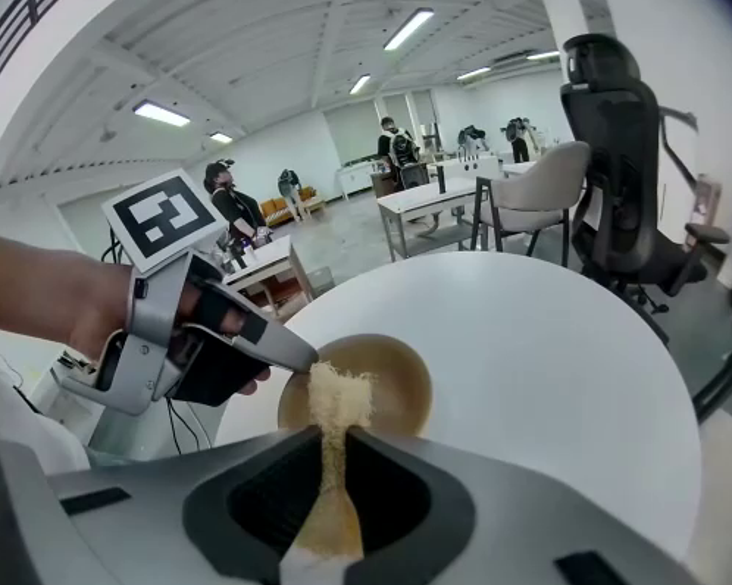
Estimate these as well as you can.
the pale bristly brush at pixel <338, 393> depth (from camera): 10.5 cm
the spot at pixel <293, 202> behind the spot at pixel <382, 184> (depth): 160.0 cm
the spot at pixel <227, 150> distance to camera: 427.8 cm
